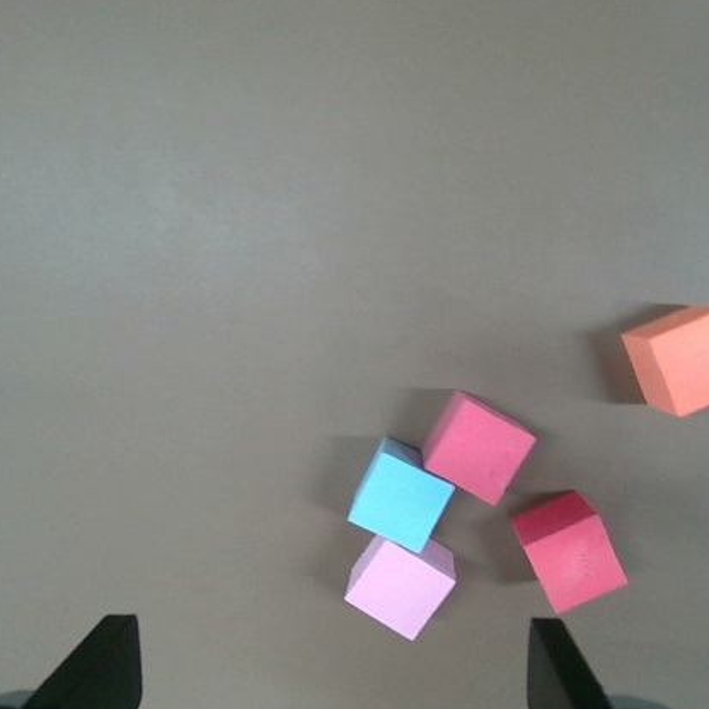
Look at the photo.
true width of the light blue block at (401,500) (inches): 2.5
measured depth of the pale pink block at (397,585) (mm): 504
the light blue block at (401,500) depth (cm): 49.1
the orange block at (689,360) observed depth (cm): 46.7
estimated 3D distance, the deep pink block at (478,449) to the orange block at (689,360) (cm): 16.2
